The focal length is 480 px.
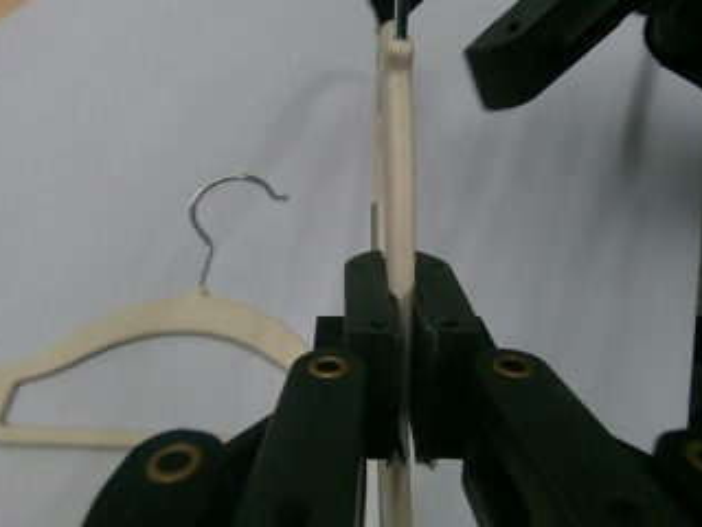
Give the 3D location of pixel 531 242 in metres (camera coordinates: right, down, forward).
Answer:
(0.096, -0.011, 0.254)

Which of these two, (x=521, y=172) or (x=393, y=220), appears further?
(x=521, y=172)

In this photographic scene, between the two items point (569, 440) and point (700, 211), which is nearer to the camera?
point (569, 440)

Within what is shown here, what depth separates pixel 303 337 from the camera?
224mm

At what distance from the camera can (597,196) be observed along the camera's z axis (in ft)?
0.890

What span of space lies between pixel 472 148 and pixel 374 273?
0.218 m

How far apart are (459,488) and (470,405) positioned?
0.136 metres

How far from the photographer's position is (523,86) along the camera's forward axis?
0.380ft

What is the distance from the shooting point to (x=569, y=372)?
21.5 centimetres

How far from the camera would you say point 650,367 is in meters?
0.217

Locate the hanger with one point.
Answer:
(395, 141)

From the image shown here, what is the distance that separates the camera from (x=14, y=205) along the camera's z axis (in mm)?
263

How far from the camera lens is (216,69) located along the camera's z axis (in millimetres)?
329

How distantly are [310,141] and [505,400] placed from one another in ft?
0.821

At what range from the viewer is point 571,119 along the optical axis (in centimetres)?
30.5

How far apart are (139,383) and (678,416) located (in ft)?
0.776

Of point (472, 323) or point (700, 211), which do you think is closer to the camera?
point (472, 323)

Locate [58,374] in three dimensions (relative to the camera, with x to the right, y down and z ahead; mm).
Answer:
(-132, 50, 211)
